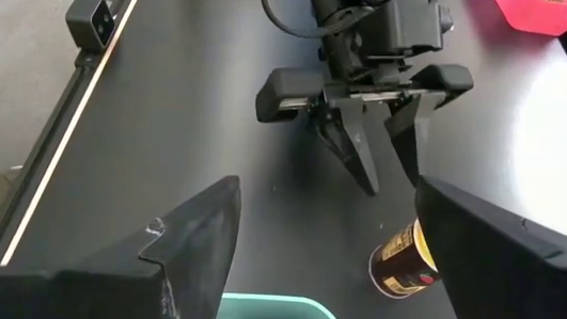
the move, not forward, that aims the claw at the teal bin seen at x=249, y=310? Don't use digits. Five centimetres to the left; fifteen centimetres down.
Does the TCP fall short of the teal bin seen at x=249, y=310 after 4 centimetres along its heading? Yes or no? Yes.
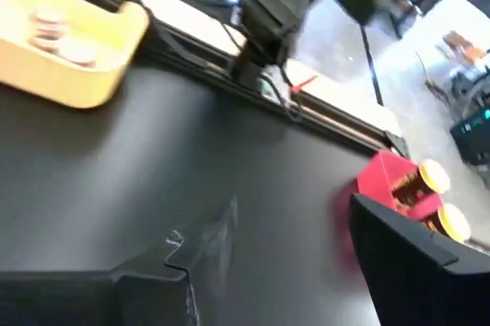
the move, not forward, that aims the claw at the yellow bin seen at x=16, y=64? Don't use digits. Twenty-five centimetres to the left; four centimetres up.
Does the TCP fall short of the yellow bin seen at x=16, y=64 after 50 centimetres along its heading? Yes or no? No.
